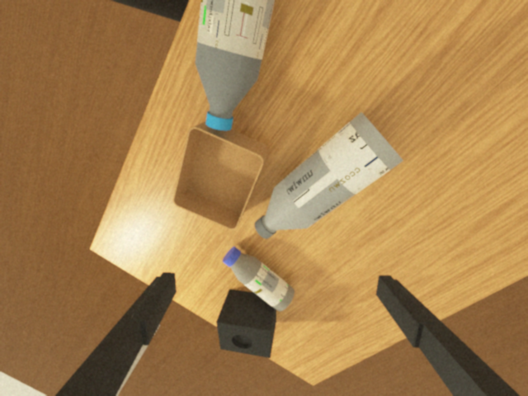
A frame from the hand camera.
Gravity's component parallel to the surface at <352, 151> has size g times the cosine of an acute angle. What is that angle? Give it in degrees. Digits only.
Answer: 61
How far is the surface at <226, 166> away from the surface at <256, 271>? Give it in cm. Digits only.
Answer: 16.6
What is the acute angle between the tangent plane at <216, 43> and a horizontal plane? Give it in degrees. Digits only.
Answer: 6
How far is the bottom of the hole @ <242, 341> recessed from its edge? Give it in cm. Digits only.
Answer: 0.8
